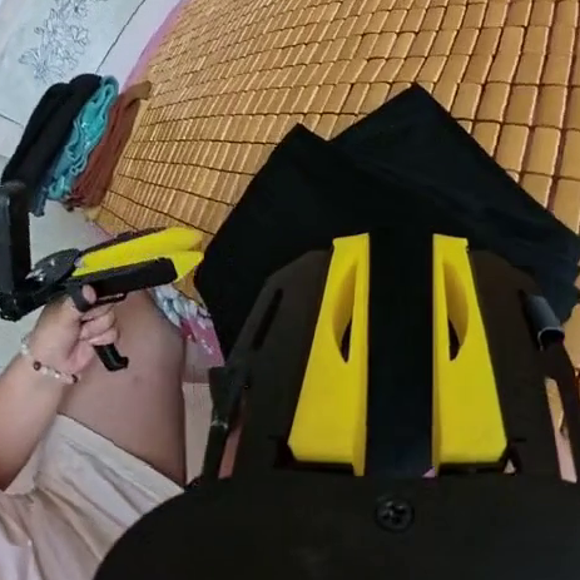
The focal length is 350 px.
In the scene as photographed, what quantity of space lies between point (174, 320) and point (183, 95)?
49.0cm

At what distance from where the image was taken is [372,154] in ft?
1.050

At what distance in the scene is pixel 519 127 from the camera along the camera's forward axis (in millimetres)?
235

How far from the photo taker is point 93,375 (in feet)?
1.683

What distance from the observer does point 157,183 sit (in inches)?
26.70

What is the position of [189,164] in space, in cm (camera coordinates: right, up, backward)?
(-18.5, 21.0, -60.0)

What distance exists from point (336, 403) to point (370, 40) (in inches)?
18.46

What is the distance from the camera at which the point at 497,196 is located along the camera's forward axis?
0.764 ft

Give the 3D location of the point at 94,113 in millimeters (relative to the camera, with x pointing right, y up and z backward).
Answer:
(-531, 414, -795)

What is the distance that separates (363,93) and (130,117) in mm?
767

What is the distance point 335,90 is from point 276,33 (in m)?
0.263

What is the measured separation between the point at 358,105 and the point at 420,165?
136 millimetres

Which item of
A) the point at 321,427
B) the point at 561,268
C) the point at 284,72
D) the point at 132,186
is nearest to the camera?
the point at 321,427

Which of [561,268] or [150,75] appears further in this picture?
[150,75]

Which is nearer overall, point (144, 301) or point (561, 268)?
point (561, 268)

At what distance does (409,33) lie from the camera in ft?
1.120

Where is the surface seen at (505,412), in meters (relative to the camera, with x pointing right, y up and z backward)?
(0.041, -0.026, -0.059)

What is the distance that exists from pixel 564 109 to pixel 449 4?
0.229 m

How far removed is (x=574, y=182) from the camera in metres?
0.198

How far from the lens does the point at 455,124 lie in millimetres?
271

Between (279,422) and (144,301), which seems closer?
(279,422)

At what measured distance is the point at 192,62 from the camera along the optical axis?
0.762m

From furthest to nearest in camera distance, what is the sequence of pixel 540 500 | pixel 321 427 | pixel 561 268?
pixel 561 268 > pixel 321 427 > pixel 540 500
